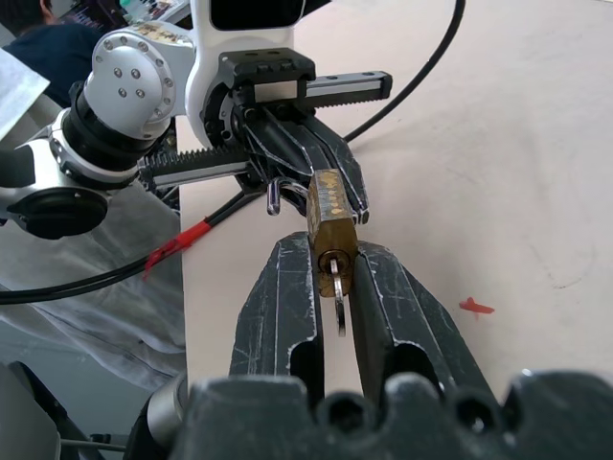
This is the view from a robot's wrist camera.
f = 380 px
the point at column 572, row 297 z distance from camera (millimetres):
168
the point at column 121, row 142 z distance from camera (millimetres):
263
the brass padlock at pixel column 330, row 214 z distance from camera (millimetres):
86
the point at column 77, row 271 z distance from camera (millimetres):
647
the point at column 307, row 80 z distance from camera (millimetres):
164
